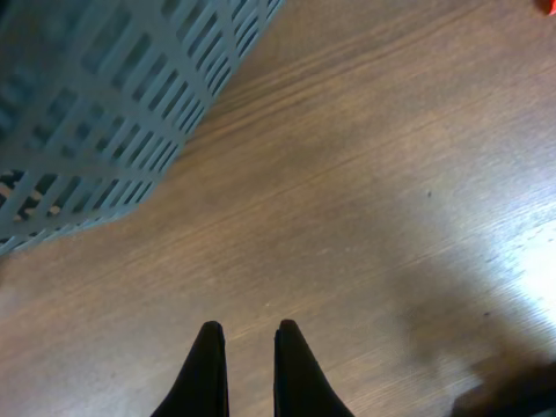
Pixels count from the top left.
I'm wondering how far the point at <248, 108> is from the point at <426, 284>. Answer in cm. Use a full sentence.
The actual distance between the point at <426, 284> and the point at <248, 108> is close to 22 cm.
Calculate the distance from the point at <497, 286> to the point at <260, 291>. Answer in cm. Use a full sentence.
Measured point to point, the point at <497, 286> and the point at <260, 291> are 21 cm apart.
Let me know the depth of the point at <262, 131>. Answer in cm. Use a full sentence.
The distance between the lens and the point at <262, 131> is 34 cm.
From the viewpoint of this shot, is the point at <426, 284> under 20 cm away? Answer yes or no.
No.
